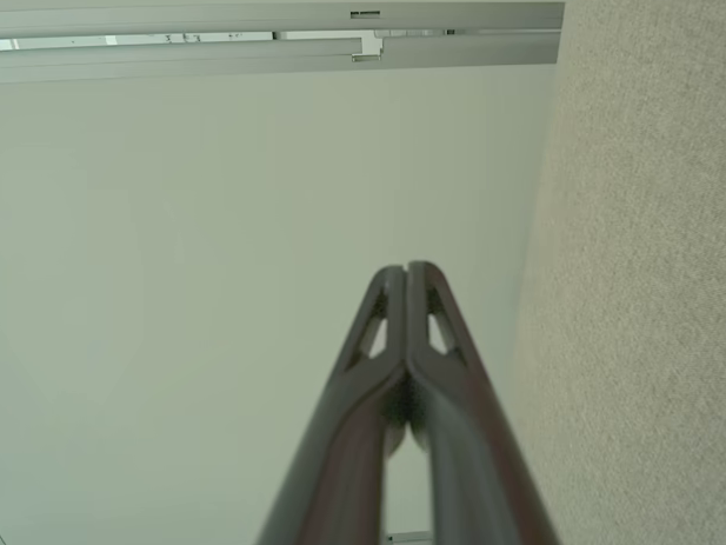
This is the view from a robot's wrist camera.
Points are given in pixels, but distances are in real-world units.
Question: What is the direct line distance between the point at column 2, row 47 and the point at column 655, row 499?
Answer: 73.5 centimetres.

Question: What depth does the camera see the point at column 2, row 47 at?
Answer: 63.0 centimetres.

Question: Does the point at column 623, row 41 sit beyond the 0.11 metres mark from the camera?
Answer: Yes.

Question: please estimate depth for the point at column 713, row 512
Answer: 20.8 centimetres.

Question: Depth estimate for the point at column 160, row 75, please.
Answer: 65.0 centimetres.

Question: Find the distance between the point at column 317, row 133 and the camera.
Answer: 69.7 centimetres.

